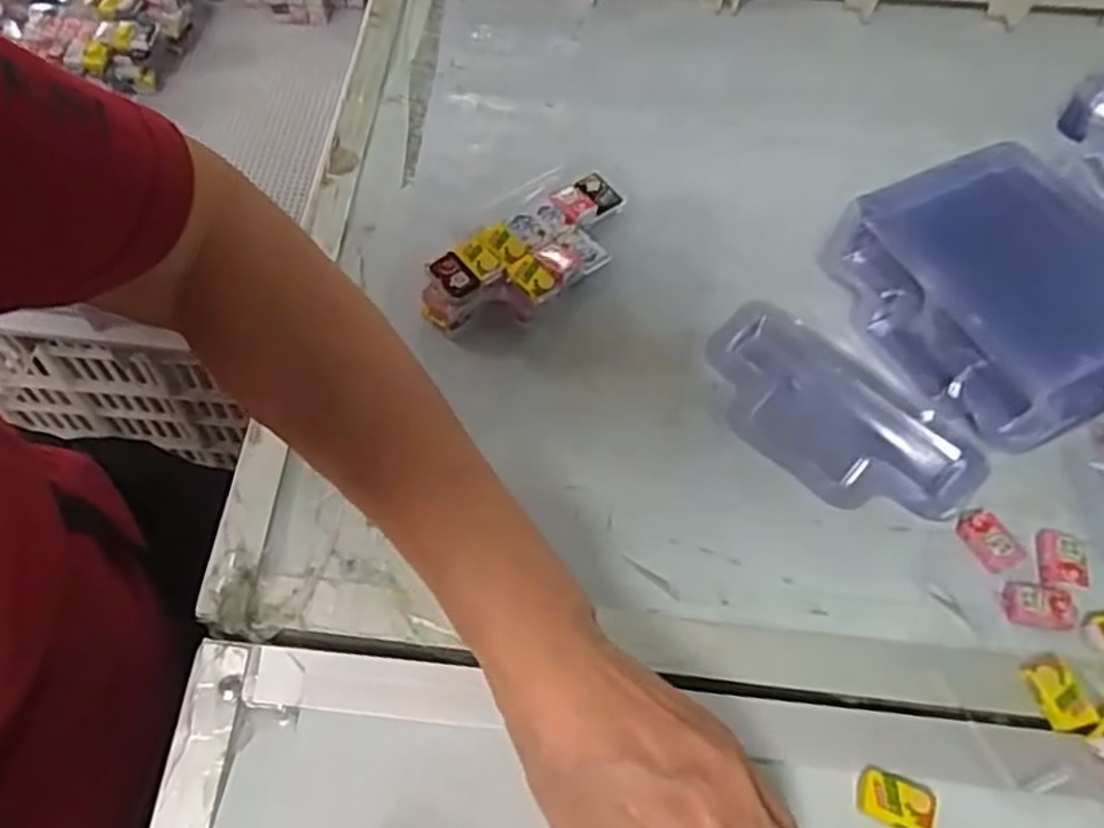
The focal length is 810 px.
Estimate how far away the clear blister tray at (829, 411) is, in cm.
41.2
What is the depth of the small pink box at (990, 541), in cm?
37.6
